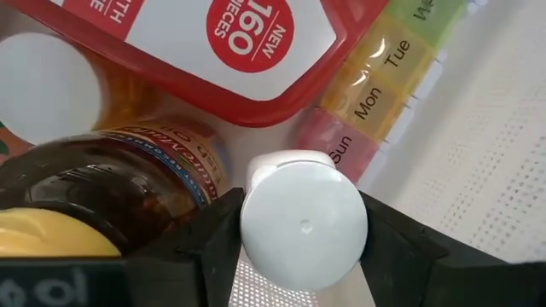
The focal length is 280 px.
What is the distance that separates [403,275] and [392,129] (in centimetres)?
11.8

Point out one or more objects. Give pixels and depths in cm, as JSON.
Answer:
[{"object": "small white bottle cap", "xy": [304, 230], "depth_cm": 8.2}, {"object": "pill organiser", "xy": [374, 81], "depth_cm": 16.1}]

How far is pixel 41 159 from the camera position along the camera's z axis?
3.04 inches

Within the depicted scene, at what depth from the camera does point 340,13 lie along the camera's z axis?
9.9 cm

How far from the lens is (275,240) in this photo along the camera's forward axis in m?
0.081

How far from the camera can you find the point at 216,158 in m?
0.143

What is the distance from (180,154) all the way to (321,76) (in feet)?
0.203

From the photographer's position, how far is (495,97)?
0.525 feet

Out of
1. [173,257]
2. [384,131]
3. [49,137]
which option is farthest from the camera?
[384,131]

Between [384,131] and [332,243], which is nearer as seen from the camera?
[332,243]

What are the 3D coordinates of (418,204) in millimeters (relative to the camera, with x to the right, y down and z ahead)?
(89, 30, 170)

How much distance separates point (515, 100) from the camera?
147mm

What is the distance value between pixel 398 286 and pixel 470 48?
0.167m

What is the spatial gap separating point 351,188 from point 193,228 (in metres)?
0.047

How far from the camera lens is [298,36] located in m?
0.095

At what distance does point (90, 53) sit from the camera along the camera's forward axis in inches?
4.01

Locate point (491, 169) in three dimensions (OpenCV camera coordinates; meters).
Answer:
(0.109, 0.007, 0.138)

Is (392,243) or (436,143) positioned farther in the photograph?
(436,143)
